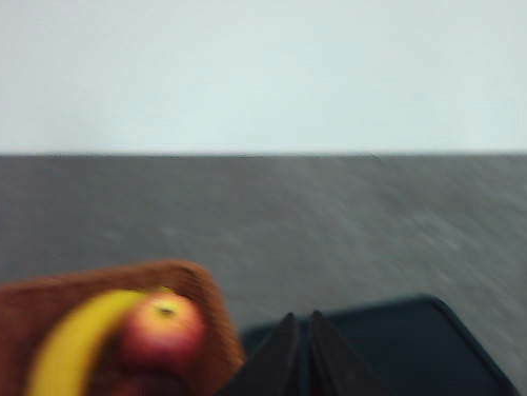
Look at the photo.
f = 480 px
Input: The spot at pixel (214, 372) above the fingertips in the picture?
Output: No.
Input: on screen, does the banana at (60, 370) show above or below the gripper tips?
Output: The banana at (60, 370) appears below the gripper tips in the image.
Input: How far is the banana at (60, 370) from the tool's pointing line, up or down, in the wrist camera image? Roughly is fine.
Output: You need 17 cm down.
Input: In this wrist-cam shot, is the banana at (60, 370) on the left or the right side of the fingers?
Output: Left.
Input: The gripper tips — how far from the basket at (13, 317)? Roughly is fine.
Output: About 38 cm.
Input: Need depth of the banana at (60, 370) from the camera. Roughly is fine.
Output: I'd estimate 37 cm.
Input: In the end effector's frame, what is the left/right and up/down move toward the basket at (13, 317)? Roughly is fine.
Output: Move the gripper 25 cm left and 16 cm down.
